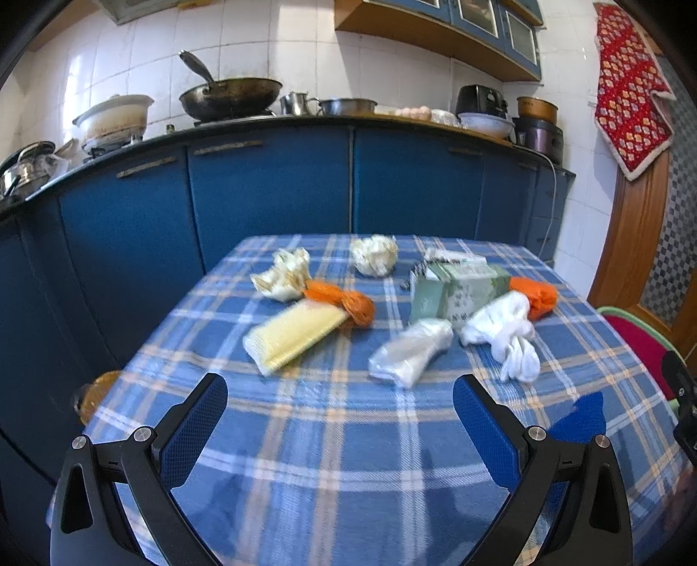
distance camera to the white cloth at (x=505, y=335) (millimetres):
179
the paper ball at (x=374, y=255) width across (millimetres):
58
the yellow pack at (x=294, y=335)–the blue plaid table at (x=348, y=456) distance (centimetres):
10.3
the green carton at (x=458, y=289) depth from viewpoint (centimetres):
21.9
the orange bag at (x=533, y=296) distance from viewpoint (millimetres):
234
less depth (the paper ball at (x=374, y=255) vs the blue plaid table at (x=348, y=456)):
blue plaid table
